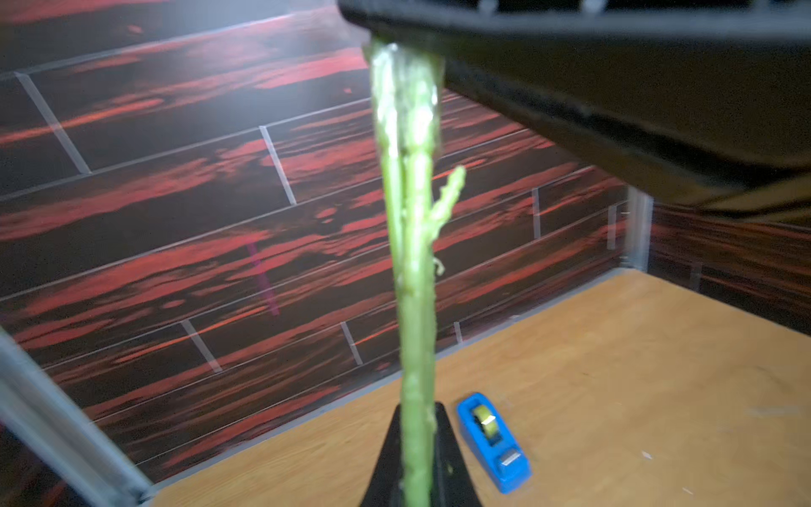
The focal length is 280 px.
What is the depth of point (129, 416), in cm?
46.1
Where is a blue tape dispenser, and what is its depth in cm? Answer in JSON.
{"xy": [502, 458], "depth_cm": 37.1}
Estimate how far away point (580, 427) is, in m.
0.417
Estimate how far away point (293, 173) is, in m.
0.428
